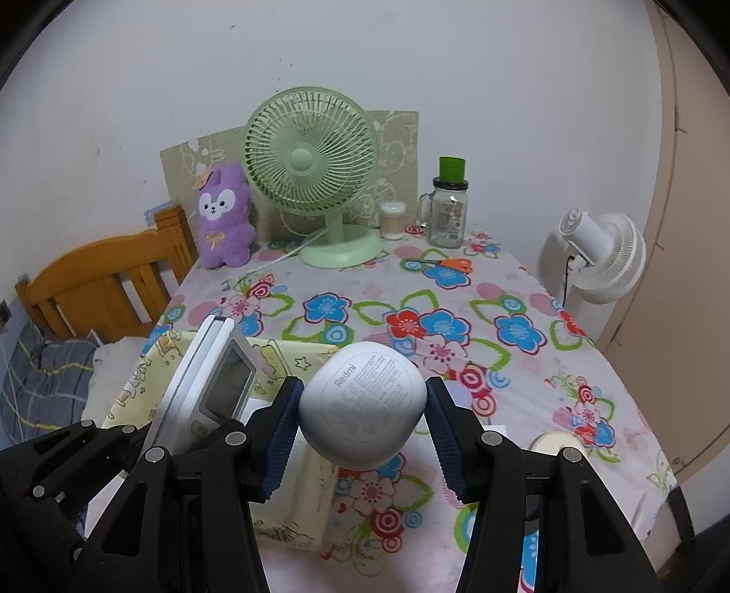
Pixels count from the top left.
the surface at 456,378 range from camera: 12 in
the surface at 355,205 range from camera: 25 in
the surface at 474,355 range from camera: 13 in
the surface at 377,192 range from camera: 25 in
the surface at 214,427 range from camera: 5 in
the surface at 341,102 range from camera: 13 in
